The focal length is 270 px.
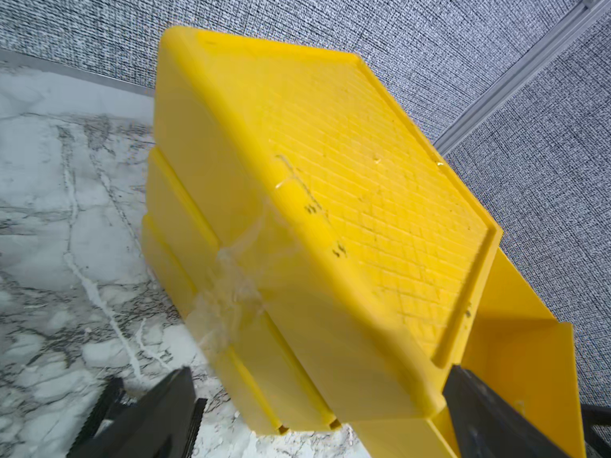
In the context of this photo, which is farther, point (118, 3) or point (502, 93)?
point (502, 93)

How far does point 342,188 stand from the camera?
14.2 cm

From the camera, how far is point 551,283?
574 millimetres

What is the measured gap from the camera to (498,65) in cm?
59.7

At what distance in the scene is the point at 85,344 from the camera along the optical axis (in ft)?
0.765

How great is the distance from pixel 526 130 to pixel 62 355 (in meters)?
0.876

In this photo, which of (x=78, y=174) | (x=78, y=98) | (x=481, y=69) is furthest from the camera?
(x=481, y=69)

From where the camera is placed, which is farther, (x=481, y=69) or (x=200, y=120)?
(x=481, y=69)

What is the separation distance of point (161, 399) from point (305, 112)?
0.471ft

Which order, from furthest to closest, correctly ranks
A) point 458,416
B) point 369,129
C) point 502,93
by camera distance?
point 502,93, point 369,129, point 458,416

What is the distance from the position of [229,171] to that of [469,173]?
77.9 centimetres

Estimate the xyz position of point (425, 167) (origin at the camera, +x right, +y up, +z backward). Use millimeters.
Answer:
(98, 47, -215)

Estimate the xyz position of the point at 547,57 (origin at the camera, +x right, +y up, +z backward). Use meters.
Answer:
(0.530, 0.354, -0.567)

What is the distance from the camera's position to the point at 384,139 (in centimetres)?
20.0

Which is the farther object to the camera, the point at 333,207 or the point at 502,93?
the point at 502,93

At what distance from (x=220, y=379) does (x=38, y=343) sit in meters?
0.145

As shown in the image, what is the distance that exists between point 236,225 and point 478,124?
2.596ft

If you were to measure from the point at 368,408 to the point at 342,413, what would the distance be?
0.023 metres

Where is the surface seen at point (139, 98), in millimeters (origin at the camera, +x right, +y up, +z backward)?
(-233, 172, -389)

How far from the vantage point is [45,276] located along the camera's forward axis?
0.243m

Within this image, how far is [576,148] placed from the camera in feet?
1.777

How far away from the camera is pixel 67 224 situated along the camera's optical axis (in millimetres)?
271

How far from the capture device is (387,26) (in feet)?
1.531
